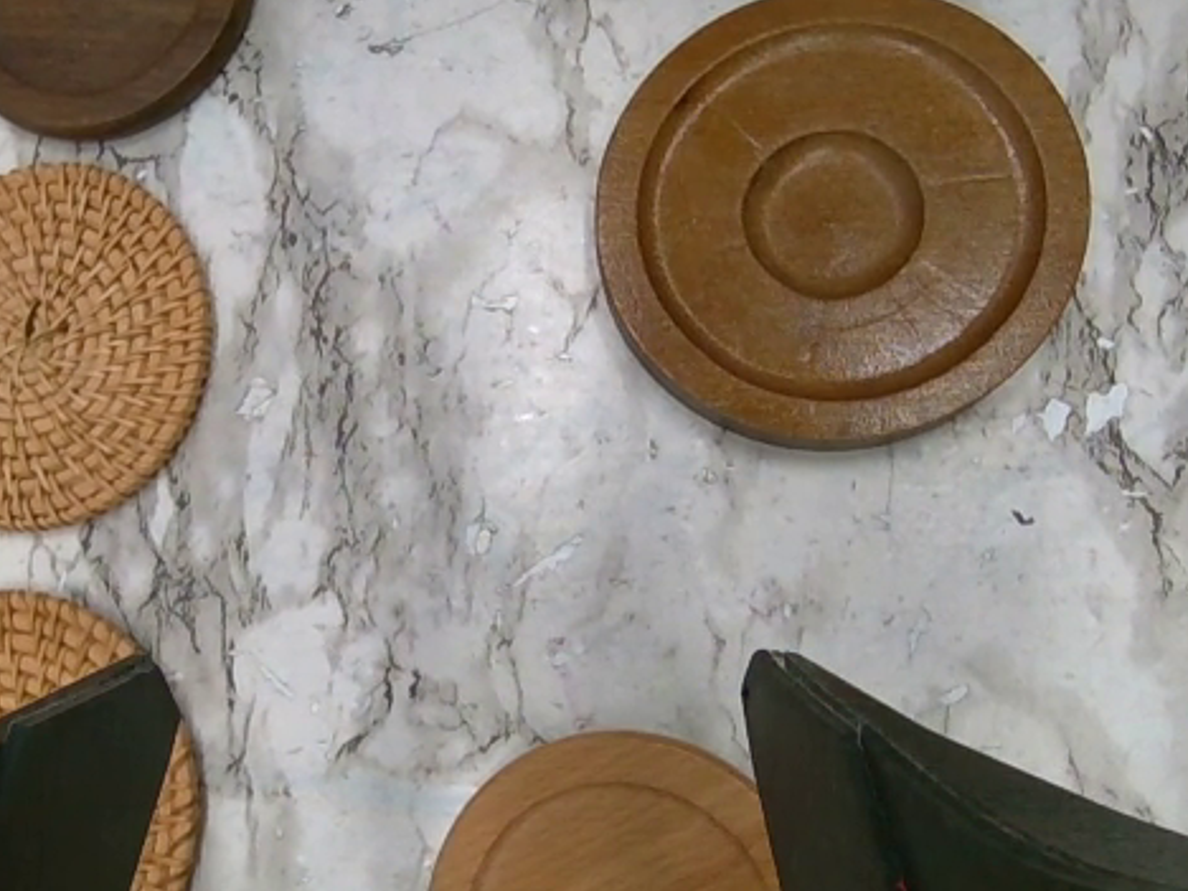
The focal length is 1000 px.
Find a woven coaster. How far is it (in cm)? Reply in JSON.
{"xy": [46, 313], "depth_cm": 25.9}
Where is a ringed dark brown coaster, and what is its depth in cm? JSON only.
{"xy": [841, 191], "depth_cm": 23.1}
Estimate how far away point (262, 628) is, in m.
0.25
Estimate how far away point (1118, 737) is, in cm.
21.5
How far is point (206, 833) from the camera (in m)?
0.24
